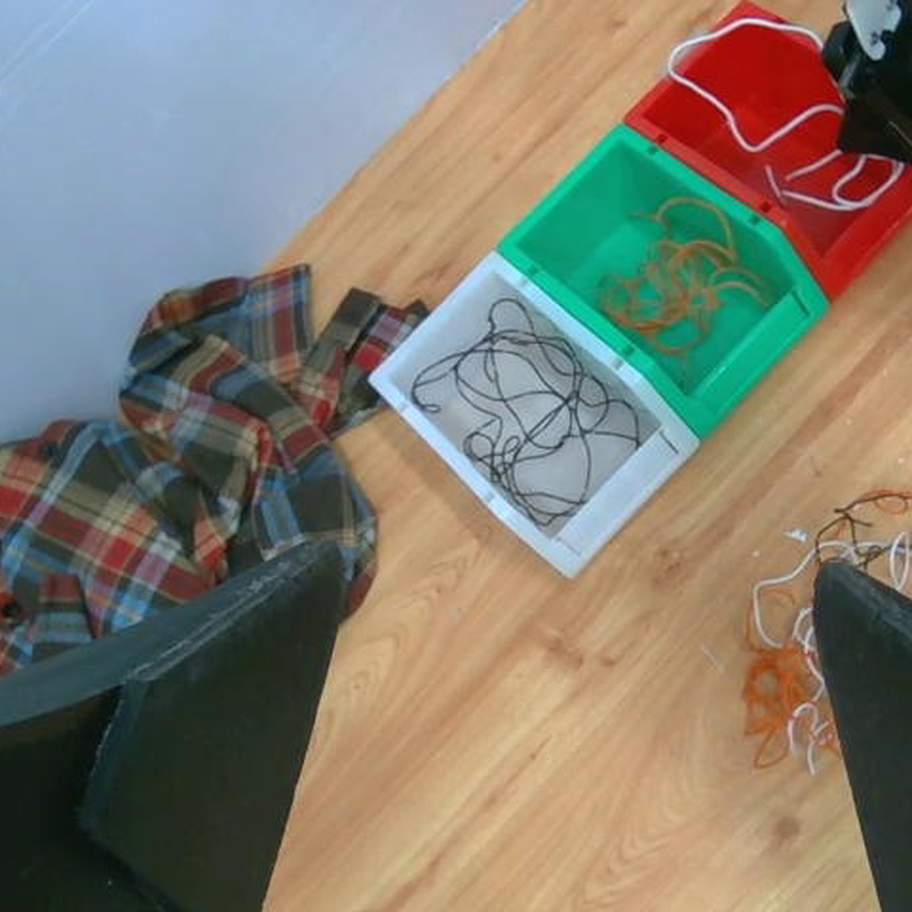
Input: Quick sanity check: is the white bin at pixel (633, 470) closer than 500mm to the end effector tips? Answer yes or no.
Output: Yes
